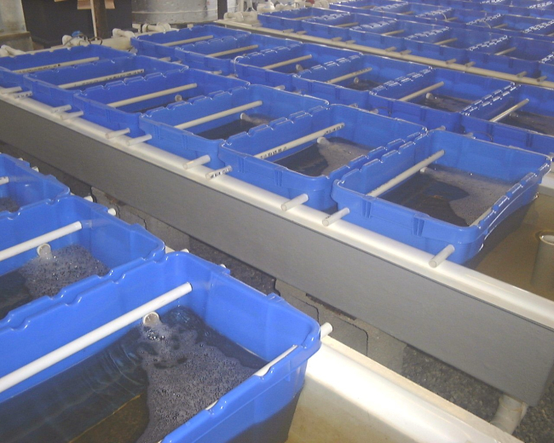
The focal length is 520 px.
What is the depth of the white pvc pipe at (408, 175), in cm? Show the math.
Opposite edges: (370, 196), (444, 151)
True span ≈ 25.8 cm
Span in pixels = √((444 - 370)² + (196 - 151)²) = 87 px
Depth = focal length × true span / span in pixels = 520 × 25.8 / 87 = 154.2 cm
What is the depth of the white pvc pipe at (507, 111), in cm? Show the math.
Opposite edges: (491, 121), (529, 99)
True span ≈ 17.6 cm
Span in pixels = √((529 - 491)² + (121 - 99)²) = 44 px
Depth = focal length × true span / span in pixels = 520 × 17.6 / 44 = 208.0 cm
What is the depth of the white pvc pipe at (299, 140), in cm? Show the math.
Opposite edges: (257, 157), (344, 124)
True span ≈ 30.9 cm
Span in pixels = √((344 - 257)² + (157 - 124)²) = 93 px
Depth = focal length × true span / span in pixels = 520 × 30.9 / 93 = 172.8 cm
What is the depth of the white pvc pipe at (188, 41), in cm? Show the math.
Opposite edges: (163, 45), (213, 36)
True span ≈ 30.0 cm
Span in pixels = √((213 - 163)² + (45 - 36)²) = 51 px
Depth = focal length × true span / span in pixels = 520 × 30.0 / 51 = 305.9 cm
